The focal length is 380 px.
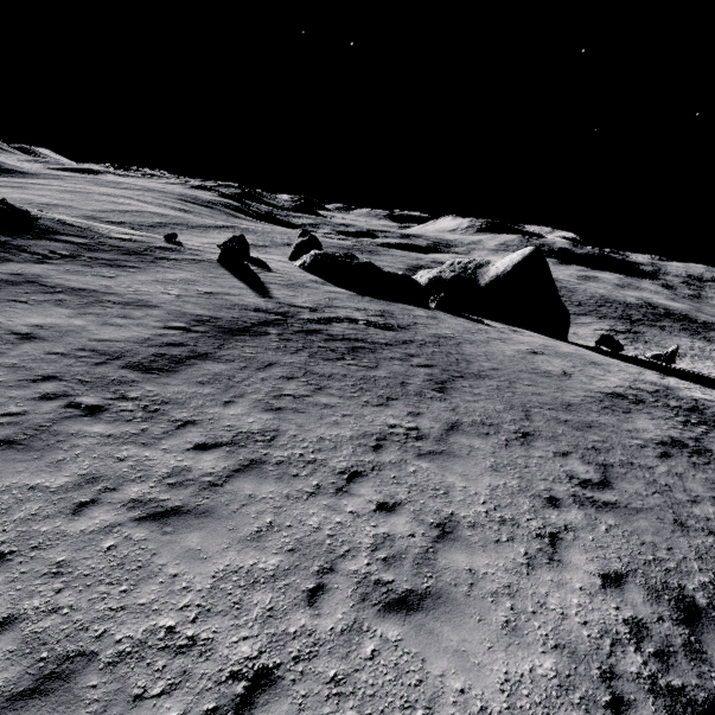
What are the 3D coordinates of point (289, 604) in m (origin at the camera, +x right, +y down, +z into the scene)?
(-0.95, 3.48, 5.31)

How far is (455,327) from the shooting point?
21.0 m

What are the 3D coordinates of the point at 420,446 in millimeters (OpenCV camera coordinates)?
(1611, 2282, 9657)

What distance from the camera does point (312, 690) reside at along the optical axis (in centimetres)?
439

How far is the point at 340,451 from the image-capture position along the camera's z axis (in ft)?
29.2

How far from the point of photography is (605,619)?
587 cm

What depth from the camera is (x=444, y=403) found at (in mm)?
12121

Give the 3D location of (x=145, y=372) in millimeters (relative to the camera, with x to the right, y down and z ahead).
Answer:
(-6022, 447, 10818)

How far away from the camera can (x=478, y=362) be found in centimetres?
1633

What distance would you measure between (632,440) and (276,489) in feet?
36.7

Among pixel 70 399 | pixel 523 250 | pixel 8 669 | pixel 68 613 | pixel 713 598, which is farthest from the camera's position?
pixel 523 250

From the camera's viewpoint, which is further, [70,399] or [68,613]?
[70,399]

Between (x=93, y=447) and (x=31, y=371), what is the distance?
4.10m

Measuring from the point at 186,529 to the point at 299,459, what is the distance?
2.70m

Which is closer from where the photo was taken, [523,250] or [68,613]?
[68,613]

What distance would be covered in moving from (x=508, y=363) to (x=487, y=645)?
43.3 ft

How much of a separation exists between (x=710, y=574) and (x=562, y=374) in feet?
34.5

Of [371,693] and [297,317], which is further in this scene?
[297,317]

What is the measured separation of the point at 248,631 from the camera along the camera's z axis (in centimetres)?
489

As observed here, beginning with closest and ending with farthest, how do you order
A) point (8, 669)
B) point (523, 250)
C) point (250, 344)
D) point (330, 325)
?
point (8, 669) < point (250, 344) < point (330, 325) < point (523, 250)

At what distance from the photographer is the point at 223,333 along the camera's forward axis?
567 inches

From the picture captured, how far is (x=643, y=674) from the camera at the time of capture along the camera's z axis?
5.17 metres

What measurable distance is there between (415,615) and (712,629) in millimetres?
4957
